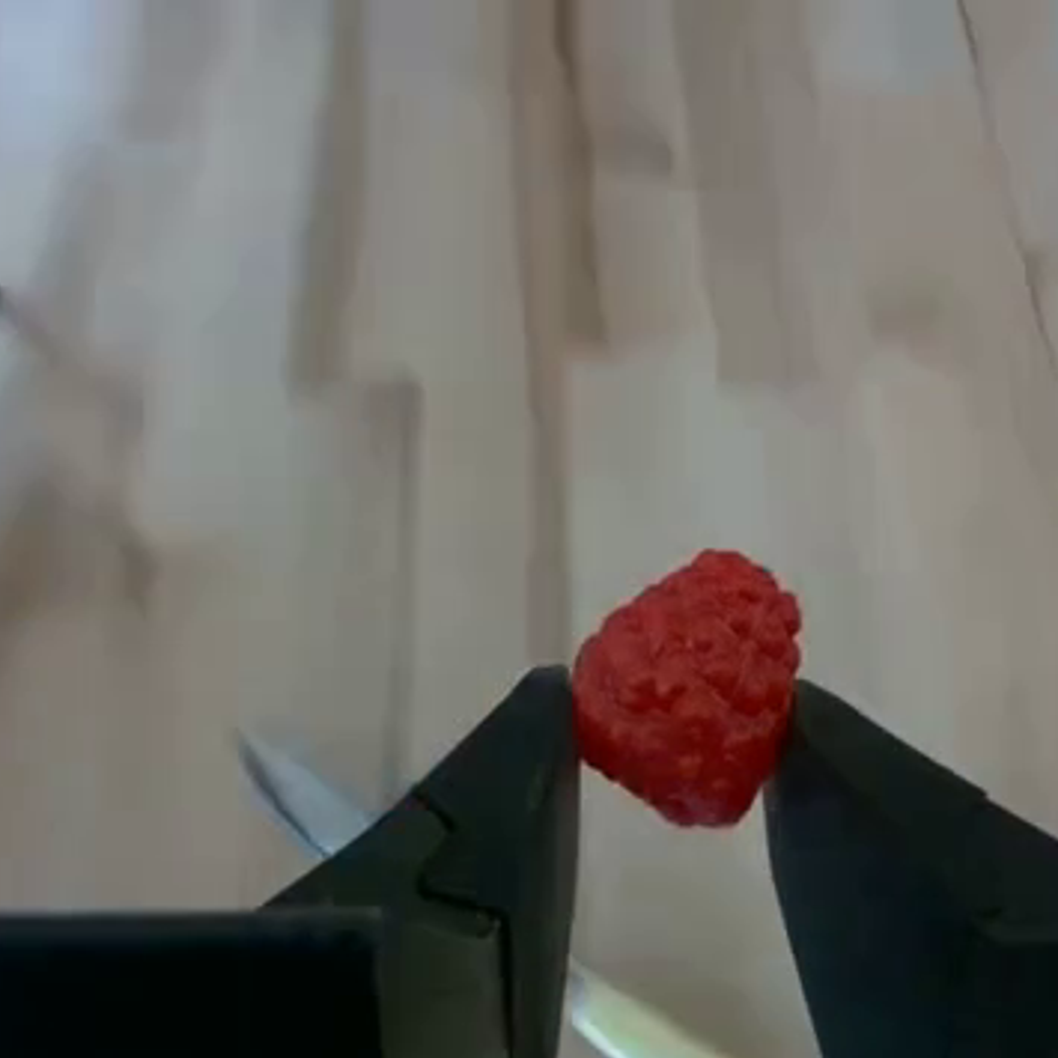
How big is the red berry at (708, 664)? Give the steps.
Physical span: about 2.6 cm
Edges: (624, 786), (770, 576)
Apparent span = sqrt((770 - 624)^2 + (786 - 576)^2) = 256 px
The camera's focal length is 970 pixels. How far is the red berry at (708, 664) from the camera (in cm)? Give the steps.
Distance = focal length * physical span / apparent span = 970 * 2.6 / 256 = 9.9 cm
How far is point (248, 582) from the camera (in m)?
0.267
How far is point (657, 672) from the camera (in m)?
0.095
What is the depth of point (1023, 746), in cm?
21.4
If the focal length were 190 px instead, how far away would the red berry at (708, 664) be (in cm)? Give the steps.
Distance = focal length * physical span / apparent span = 190 * 2.6 / 256 = 1.9 cm
